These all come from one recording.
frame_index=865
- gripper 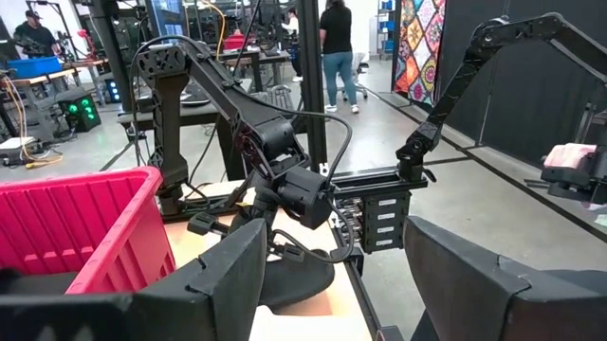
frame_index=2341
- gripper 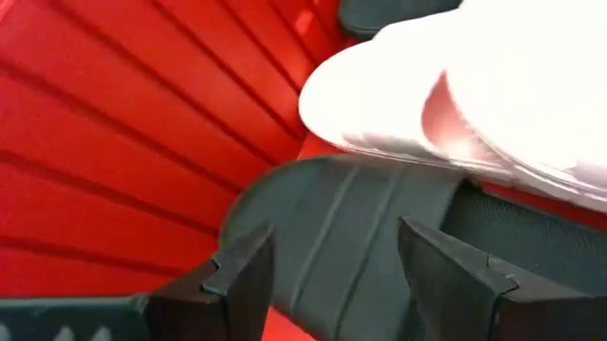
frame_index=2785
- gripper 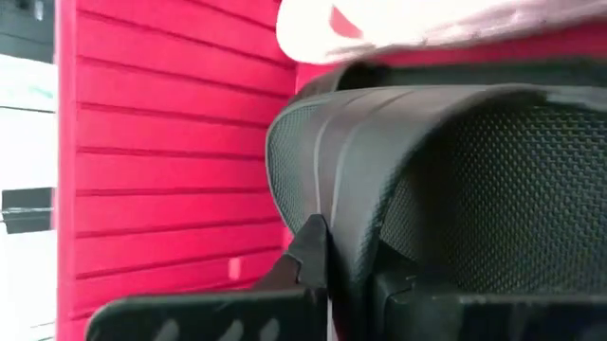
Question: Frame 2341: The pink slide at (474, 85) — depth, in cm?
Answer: 14.2

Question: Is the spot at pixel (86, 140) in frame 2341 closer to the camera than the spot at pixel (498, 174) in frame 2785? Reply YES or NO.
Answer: NO.

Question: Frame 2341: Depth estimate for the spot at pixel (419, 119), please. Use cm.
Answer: 15.8

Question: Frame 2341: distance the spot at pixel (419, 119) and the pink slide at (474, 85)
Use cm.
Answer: 2.9

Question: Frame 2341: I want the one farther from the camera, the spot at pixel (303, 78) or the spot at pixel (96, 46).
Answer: spot at pixel (303, 78)

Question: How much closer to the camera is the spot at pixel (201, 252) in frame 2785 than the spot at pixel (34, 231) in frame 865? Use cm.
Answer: 27.5

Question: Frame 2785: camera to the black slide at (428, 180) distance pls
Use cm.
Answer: 12.5

